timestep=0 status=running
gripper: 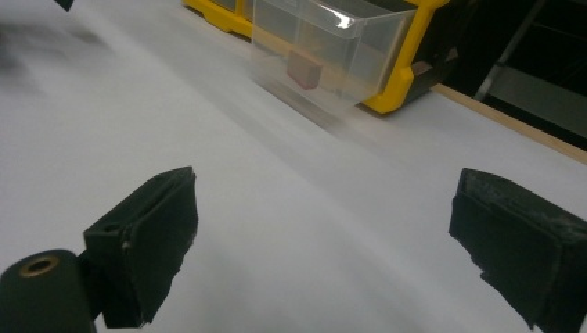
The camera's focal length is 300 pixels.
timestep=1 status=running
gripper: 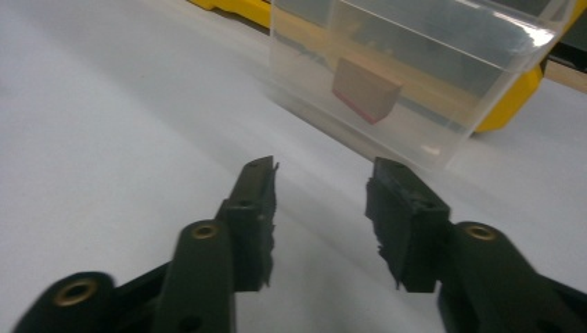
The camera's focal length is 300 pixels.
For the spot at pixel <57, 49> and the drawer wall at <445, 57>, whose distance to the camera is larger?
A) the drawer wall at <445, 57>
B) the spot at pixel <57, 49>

B)

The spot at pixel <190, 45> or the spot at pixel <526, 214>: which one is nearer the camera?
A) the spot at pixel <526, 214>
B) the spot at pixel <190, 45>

A)

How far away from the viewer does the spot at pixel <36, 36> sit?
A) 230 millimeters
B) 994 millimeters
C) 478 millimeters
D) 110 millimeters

A)

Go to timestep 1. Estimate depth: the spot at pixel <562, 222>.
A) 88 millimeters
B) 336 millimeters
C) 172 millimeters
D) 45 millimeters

C)

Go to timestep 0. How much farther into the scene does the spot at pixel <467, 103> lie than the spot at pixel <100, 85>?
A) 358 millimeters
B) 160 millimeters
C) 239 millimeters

B)

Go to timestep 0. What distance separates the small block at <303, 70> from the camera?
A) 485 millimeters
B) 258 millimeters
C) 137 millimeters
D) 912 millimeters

B)

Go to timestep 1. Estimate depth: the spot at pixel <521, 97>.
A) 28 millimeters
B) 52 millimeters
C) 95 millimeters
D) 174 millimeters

D)

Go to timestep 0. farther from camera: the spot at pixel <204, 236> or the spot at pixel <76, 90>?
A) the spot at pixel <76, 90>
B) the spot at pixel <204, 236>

A)

